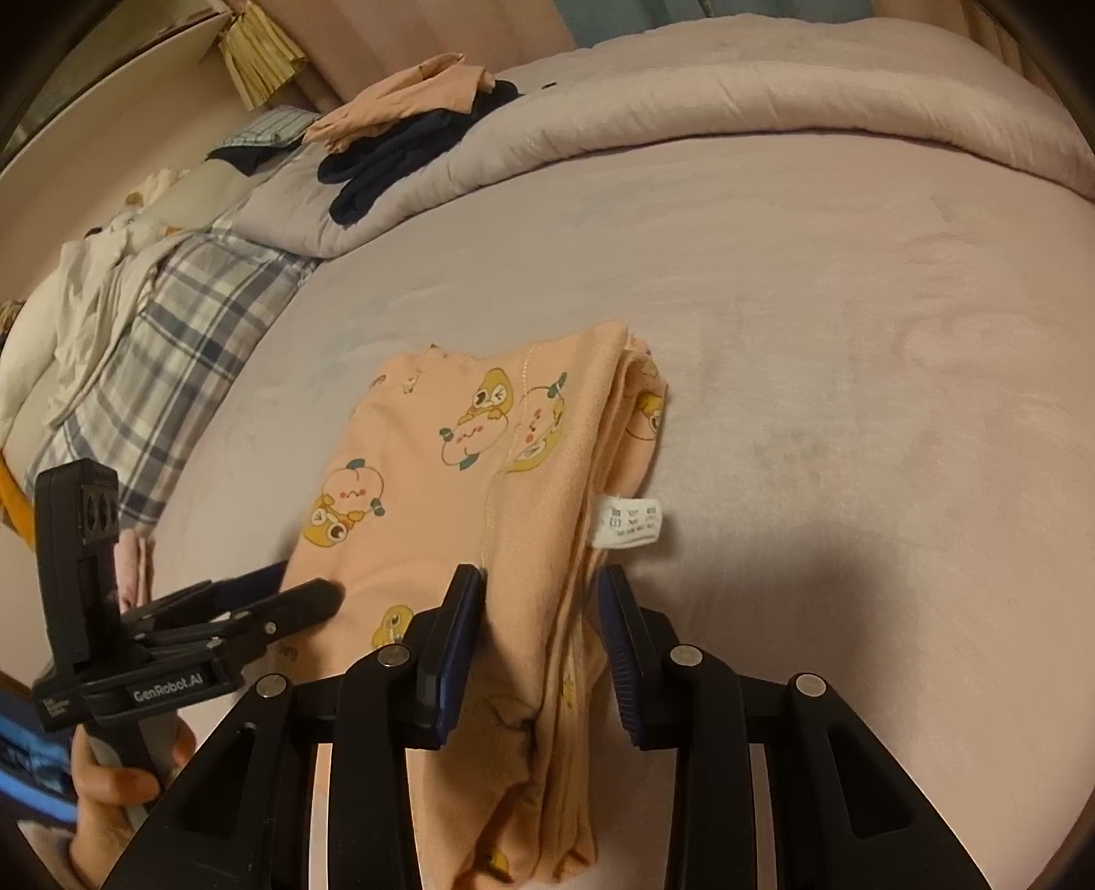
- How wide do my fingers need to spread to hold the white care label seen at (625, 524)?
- roughly 19 mm
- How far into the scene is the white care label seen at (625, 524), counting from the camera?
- That's 110 mm.
